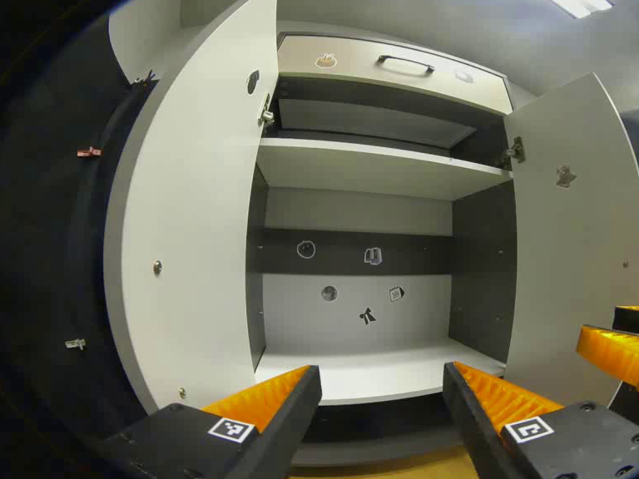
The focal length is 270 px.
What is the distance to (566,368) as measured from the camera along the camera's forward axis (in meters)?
0.226

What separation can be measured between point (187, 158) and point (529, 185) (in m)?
0.520

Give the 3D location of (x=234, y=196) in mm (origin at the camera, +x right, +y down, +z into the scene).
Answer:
(-106, -58, 312)

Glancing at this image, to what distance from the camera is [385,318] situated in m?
0.633

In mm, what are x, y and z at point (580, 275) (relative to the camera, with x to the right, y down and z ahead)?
(372, 62, 243)

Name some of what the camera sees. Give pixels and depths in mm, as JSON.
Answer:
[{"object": "drawer", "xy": [383, 68], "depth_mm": 426}, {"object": "bottom shelf", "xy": [376, 372], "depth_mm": 452}, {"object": "cabinet", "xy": [383, 189], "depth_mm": 621}]

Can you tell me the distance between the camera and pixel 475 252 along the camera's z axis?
548mm

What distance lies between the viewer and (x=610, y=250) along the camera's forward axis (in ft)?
0.626

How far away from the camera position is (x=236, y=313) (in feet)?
1.034

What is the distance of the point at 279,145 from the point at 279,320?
451 millimetres

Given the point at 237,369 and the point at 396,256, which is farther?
the point at 396,256

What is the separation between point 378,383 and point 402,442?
0.657ft

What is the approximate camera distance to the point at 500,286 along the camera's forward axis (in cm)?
44.3

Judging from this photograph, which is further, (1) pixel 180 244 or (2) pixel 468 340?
(2) pixel 468 340

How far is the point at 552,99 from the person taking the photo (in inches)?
10.75

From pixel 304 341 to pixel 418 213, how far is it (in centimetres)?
48.0

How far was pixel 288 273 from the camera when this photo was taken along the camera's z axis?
2.101 feet
